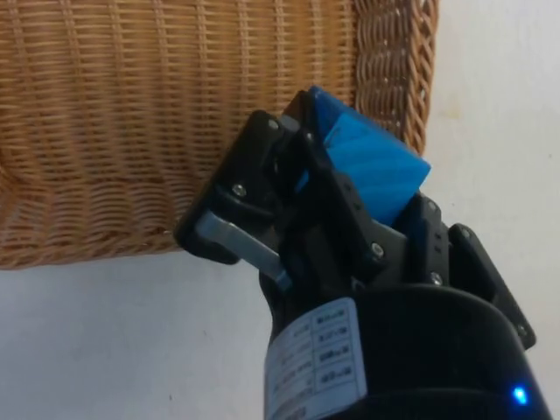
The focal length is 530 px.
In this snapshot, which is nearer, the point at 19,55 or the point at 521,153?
the point at 19,55

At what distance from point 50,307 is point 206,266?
0.120 meters

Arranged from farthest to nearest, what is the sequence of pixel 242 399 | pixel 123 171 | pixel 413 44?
1. pixel 242 399
2. pixel 123 171
3. pixel 413 44

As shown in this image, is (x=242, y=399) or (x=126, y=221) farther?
(x=242, y=399)

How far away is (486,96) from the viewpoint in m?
0.401

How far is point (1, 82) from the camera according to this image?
0.325 meters

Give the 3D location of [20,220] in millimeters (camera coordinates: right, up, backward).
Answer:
(-167, 0, -343)

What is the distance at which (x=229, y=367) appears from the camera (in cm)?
45.8

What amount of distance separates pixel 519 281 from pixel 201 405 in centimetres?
30.4

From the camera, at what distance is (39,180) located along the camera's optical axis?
355 mm

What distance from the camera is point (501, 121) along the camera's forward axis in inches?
16.22

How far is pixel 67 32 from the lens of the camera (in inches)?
12.63

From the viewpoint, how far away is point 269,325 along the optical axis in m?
0.449

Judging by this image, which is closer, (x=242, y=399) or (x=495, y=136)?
(x=495, y=136)

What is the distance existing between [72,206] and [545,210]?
0.376 meters

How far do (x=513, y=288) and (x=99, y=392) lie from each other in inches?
14.59

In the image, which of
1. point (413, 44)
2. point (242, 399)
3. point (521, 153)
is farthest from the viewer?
point (242, 399)

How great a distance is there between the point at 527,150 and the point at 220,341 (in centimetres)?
29.2

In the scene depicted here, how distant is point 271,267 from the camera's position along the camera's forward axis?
0.154 m

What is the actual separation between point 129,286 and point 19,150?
4.98 inches

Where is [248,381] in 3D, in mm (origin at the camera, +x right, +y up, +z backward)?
(-29, -142, -469)

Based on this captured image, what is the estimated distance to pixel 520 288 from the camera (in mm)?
487

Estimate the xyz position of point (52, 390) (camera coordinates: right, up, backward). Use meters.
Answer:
(-0.184, -0.137, -0.430)
